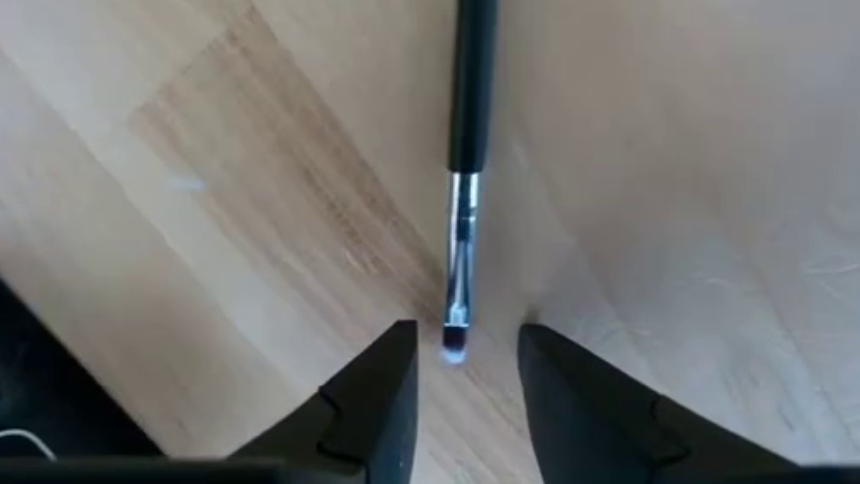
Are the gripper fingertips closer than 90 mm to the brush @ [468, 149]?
Yes.
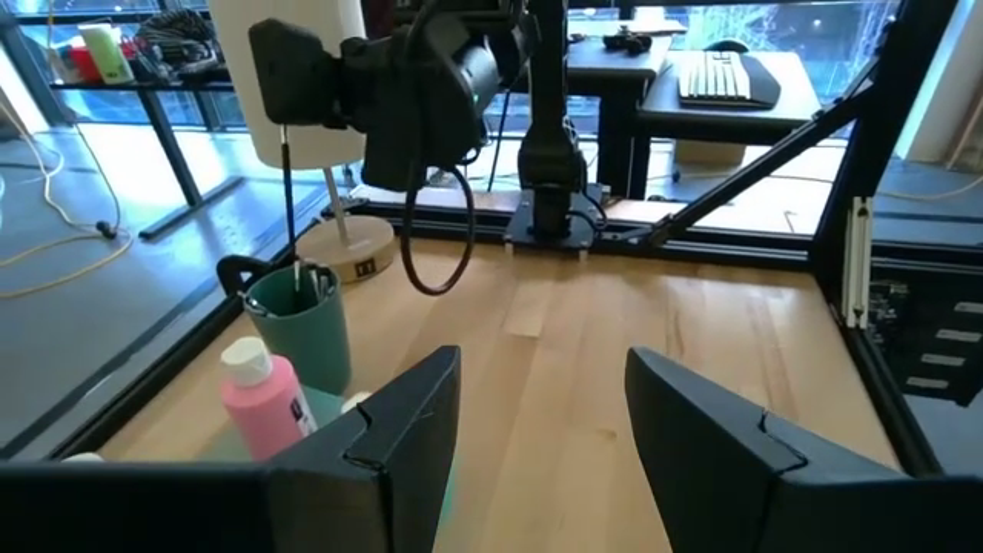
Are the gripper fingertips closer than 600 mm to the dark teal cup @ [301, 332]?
Yes.
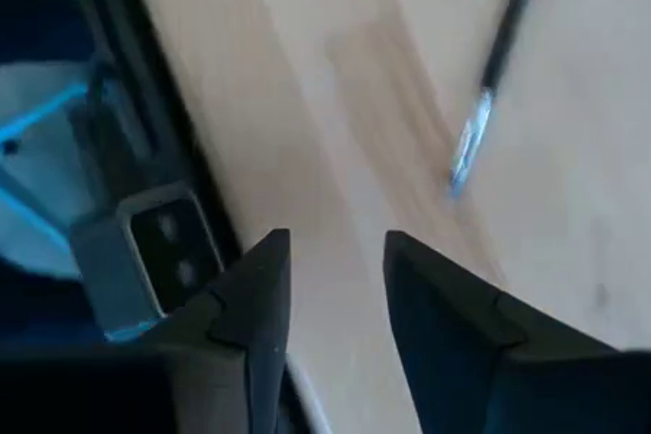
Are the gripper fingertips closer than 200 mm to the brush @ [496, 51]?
Yes.
